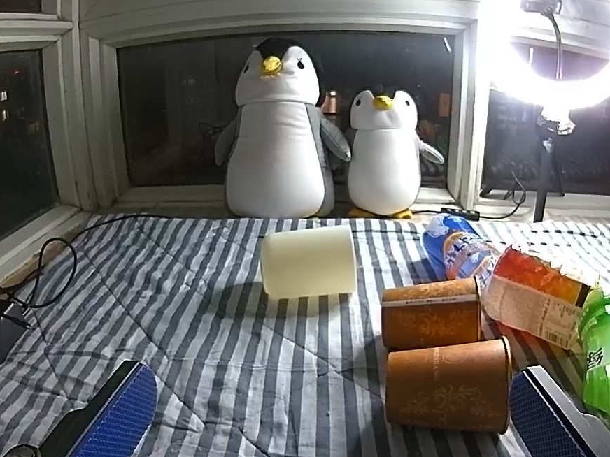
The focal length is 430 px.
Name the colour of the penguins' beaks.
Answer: Yellow.
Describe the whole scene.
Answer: Two plush penguins sit on a window ledge behind a surface covered with a striped grey and white cloth. Several cups and bottles lie on their sides on the cloth, mostly toward the right. A bright ring light stands at the upper right, and it is dark outside the windows.
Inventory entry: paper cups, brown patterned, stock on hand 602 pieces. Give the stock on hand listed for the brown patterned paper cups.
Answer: The stock on hand listed is 602 pieces.
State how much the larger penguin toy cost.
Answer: Can't tell from the photo.
I'm wondering whether the cream cup located at (308, 263) is less wide than 20 centimetres.
Answer: Yes
